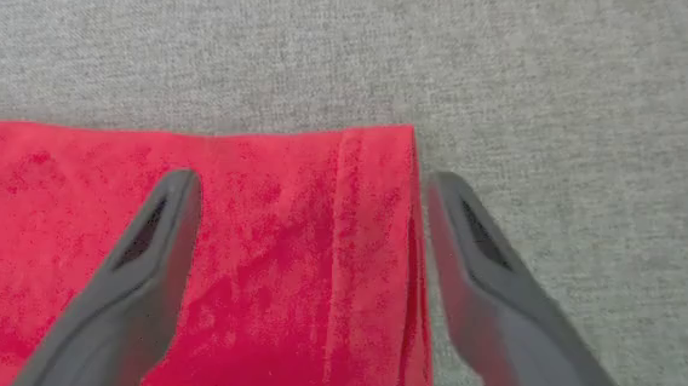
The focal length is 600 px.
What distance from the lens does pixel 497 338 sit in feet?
0.264

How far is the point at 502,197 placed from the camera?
146mm

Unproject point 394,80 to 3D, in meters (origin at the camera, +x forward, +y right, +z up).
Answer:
(0.152, 0.013, 0.029)

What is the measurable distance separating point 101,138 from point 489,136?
10.1 centimetres

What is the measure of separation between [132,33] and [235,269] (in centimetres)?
7.5

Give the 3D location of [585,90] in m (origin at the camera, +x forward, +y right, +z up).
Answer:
(0.145, 0.058, 0.025)

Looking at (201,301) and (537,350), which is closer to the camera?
(537,350)

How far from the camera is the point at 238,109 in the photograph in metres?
0.157

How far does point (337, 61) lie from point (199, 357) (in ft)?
0.266

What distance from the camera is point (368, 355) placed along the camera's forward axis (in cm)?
14.2

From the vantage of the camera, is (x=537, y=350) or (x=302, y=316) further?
(x=302, y=316)

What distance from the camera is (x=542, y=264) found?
14.4 cm

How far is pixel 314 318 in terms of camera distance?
144mm

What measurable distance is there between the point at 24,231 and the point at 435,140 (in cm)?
11.0

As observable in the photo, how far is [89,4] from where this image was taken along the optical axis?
6.67 inches

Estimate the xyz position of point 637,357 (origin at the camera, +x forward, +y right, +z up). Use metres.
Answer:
(0.141, 0.065, -0.036)

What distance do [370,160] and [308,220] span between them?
0.021 m

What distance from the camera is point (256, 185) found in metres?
0.146

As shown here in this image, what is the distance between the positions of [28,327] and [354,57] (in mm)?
108

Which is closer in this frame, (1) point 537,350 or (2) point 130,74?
(1) point 537,350

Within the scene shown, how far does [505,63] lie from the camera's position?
14.9 cm
